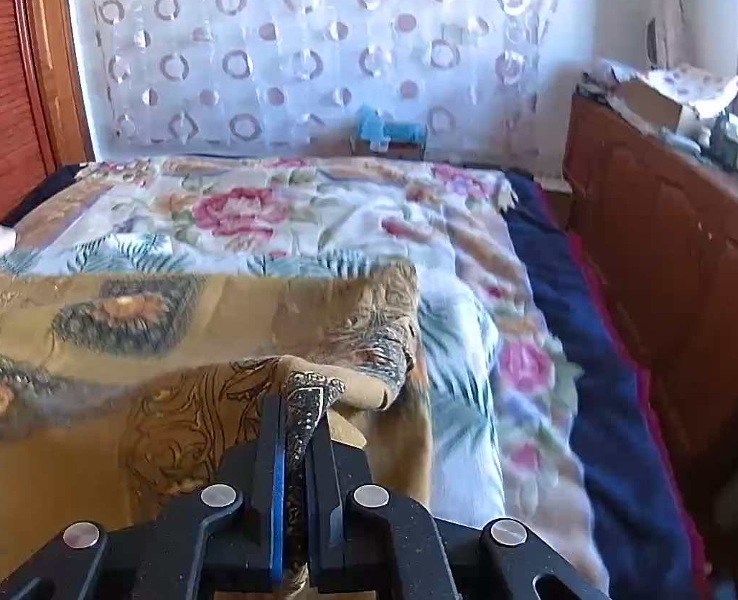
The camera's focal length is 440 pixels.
| the point at (x=351, y=166) depth estimate | 4.4 feet. |
| farther item, the point at (x=622, y=206) vs the point at (x=103, y=122) | The point at (x=103, y=122). |
| the point at (x=638, y=87) distance to camera | 4.3 feet. |
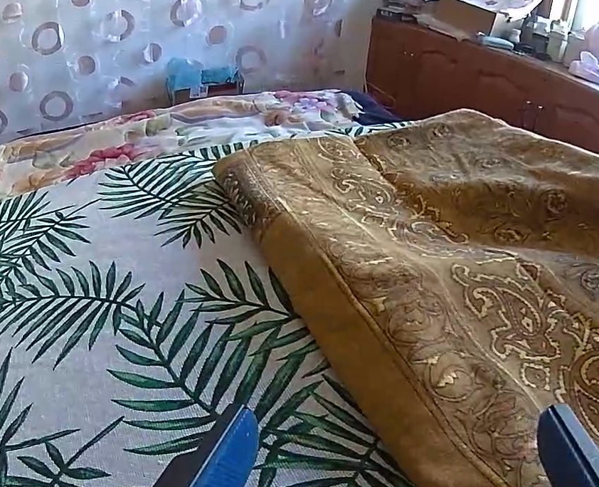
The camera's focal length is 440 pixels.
| the point at (x=41, y=352) depth estimate | 0.6 feet. |
| farther item, the point at (x=494, y=26) vs the point at (x=136, y=44) | The point at (x=136, y=44). |
| the point at (x=335, y=63) distance to camera | 6.5 feet. |
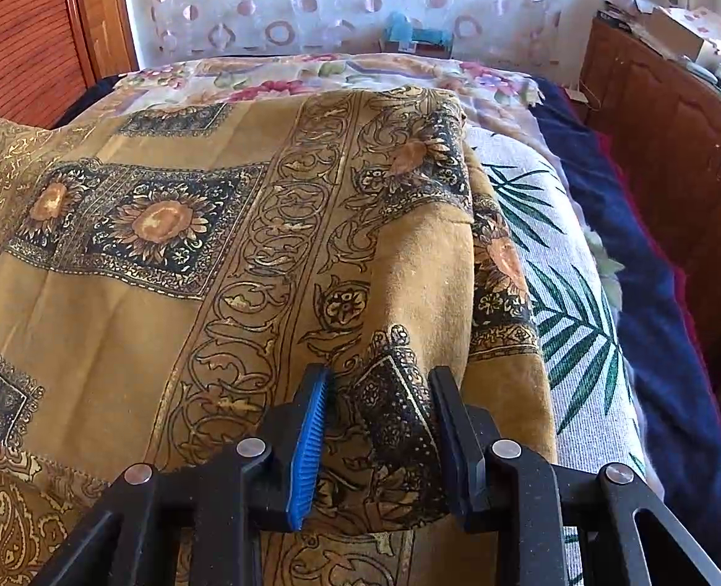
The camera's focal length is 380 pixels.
| the point at (x=352, y=505) depth estimate | 0.3 feet. |
| farther item, the point at (x=315, y=347) vs the point at (x=298, y=185) | The point at (x=298, y=185). |
| the point at (x=185, y=434) distance to camera | 0.4 feet. |
